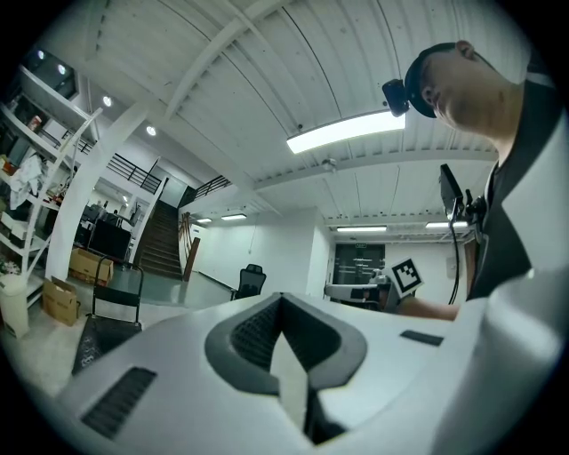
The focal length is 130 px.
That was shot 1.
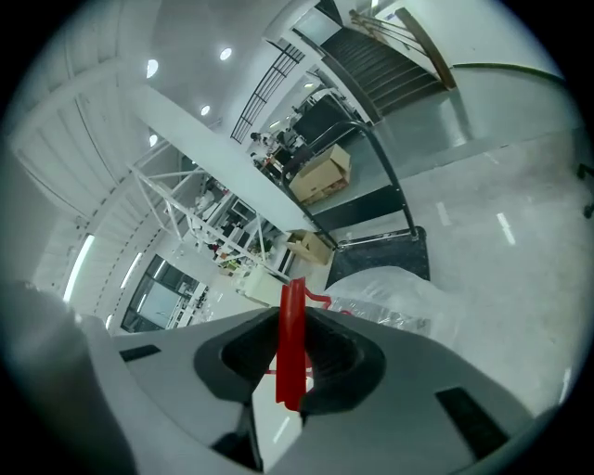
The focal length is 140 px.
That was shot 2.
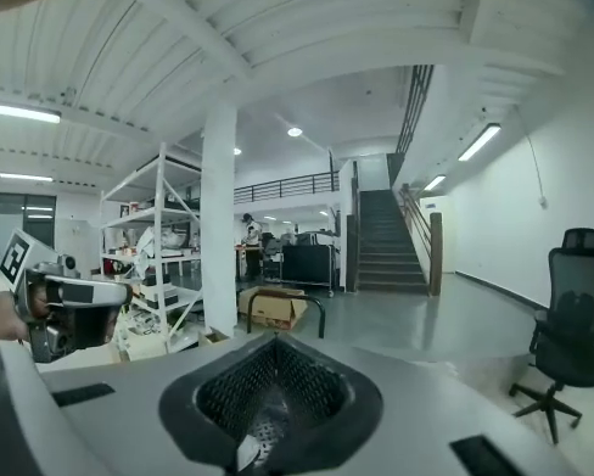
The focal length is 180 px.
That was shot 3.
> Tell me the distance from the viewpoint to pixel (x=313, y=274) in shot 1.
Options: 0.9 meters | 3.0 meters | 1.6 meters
3.0 meters
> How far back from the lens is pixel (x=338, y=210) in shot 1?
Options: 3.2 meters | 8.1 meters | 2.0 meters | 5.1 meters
3.2 meters
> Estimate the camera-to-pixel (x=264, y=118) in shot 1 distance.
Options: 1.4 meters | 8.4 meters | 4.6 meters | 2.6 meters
1.4 meters
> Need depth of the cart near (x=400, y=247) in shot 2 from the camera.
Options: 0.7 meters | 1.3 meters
0.7 meters
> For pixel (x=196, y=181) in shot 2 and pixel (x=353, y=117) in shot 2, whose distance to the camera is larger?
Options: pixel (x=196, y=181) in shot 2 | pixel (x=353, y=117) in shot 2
pixel (x=353, y=117) in shot 2
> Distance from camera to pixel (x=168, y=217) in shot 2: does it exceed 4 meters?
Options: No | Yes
No
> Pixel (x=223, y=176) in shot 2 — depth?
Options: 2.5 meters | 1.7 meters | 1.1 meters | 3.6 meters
1.1 meters
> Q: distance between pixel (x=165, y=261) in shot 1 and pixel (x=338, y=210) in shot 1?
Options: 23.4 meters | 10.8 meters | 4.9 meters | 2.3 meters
4.9 meters
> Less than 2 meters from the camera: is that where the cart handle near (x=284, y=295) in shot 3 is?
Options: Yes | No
Yes
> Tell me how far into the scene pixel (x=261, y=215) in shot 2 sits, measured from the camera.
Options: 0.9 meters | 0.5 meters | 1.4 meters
1.4 meters
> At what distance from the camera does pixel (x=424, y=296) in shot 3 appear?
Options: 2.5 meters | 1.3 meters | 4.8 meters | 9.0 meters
2.5 meters
